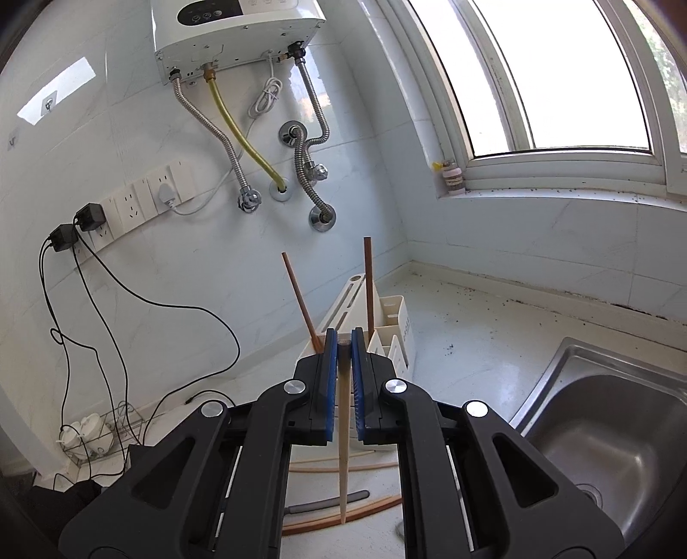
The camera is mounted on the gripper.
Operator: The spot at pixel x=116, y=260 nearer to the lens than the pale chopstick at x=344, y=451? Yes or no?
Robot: No
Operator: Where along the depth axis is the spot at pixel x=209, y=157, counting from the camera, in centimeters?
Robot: 45.8 cm
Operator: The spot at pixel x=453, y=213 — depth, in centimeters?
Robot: 53.9 cm
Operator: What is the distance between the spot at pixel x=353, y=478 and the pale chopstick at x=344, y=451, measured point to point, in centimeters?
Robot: 21.9 cm
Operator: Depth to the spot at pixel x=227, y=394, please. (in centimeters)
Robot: 49.8 cm
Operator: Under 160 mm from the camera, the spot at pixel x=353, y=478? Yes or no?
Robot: No
